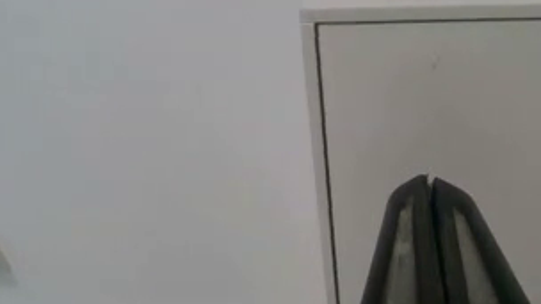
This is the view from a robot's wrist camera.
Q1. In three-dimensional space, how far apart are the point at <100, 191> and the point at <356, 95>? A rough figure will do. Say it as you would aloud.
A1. Five hundred seventy-nine millimetres.

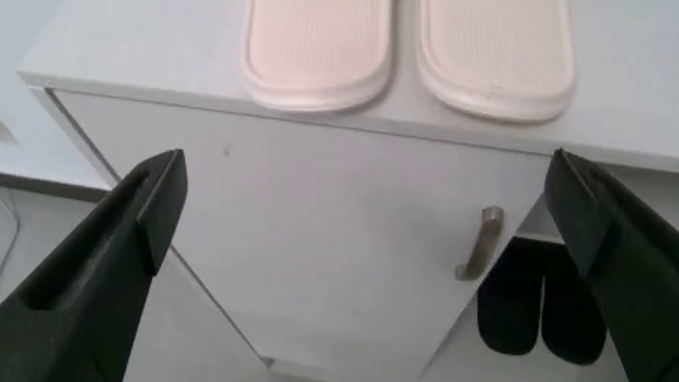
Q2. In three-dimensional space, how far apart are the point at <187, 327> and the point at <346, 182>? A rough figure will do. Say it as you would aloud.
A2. Eight hundred fifteen millimetres.

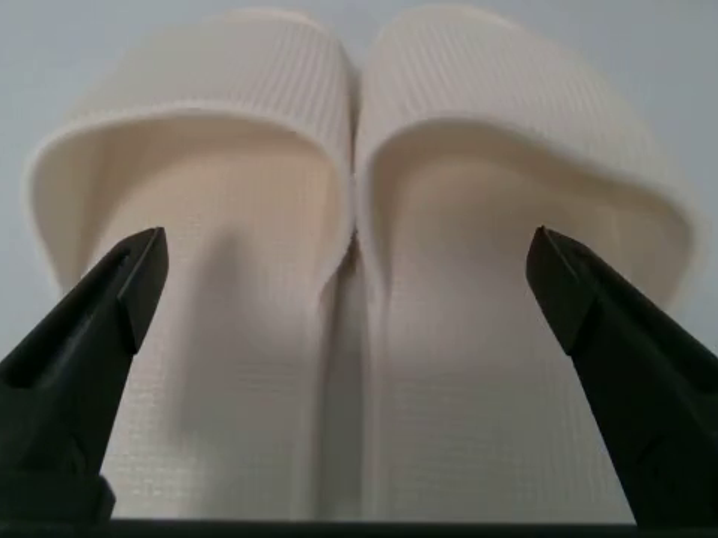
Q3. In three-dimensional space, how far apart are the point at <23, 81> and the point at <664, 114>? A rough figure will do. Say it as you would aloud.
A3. Two hundred sixty-five millimetres.

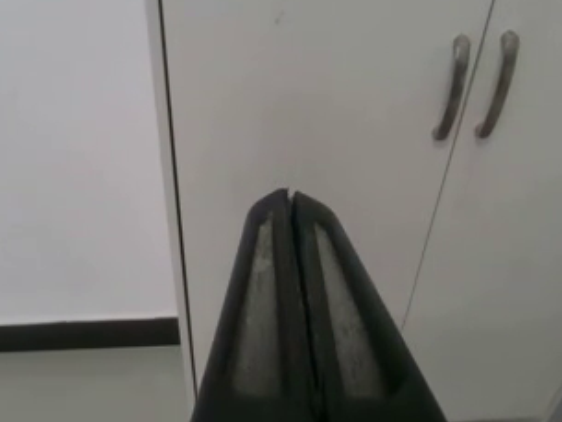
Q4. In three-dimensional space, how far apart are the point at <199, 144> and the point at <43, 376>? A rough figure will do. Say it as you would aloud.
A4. Seven hundred thirty-seven millimetres.

